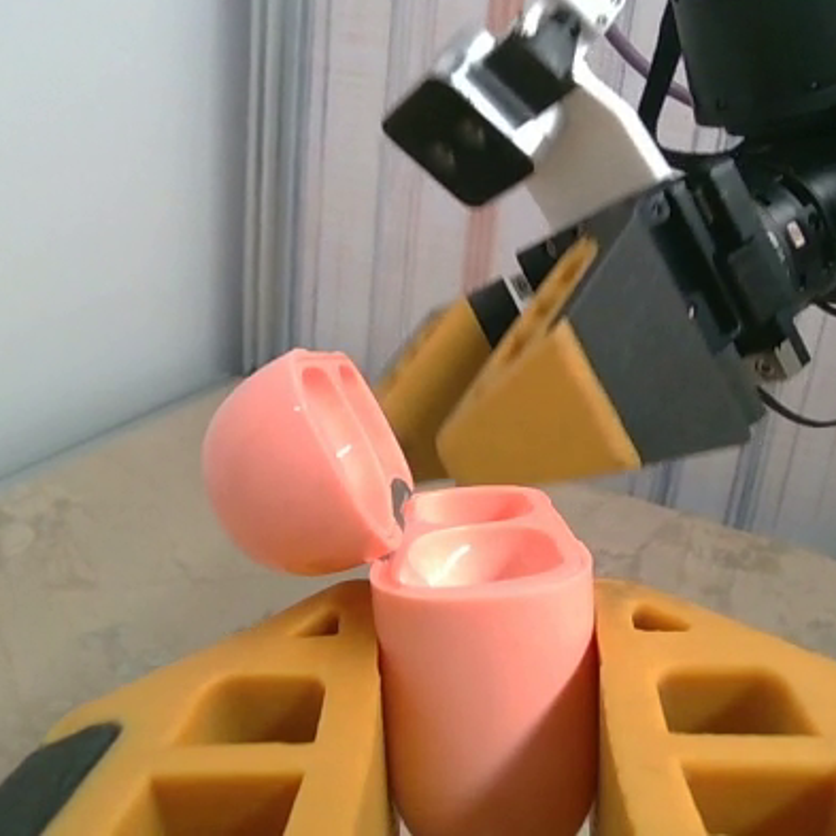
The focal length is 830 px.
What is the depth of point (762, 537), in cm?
71.0
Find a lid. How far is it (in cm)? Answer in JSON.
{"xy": [303, 458], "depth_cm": 7.5}
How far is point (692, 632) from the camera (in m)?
0.076
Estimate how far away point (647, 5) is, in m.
0.722
